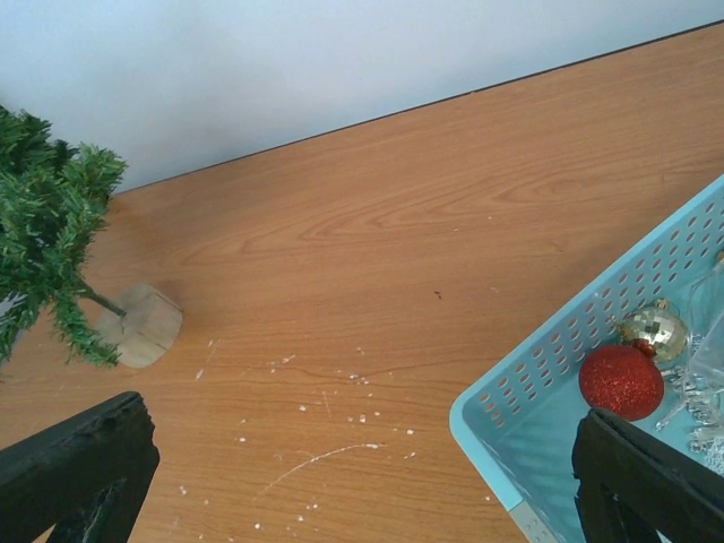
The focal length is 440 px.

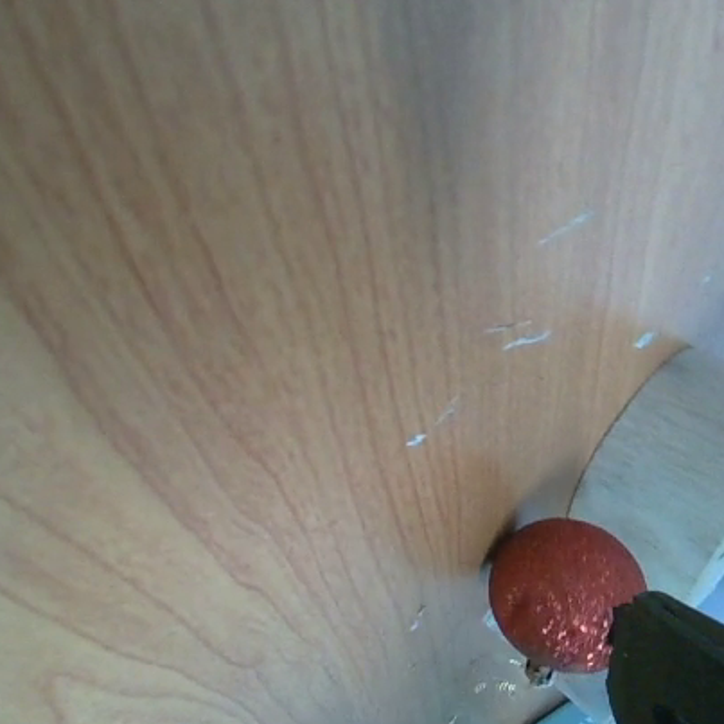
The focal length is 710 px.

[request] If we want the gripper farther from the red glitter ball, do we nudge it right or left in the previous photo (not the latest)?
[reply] Left.
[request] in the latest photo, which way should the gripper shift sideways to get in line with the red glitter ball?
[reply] Right.
